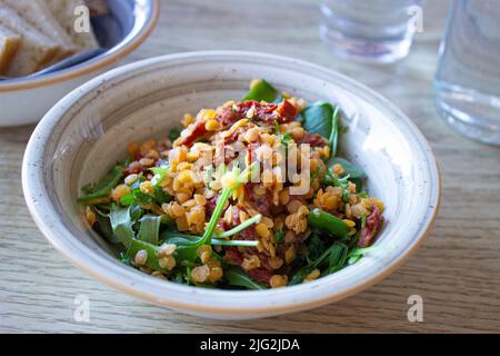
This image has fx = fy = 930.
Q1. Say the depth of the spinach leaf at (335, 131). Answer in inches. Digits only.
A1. 20.4

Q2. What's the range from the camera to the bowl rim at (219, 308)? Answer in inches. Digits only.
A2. 15.6

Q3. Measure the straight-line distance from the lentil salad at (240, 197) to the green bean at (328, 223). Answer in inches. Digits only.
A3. 1.8

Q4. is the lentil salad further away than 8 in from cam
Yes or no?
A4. Yes

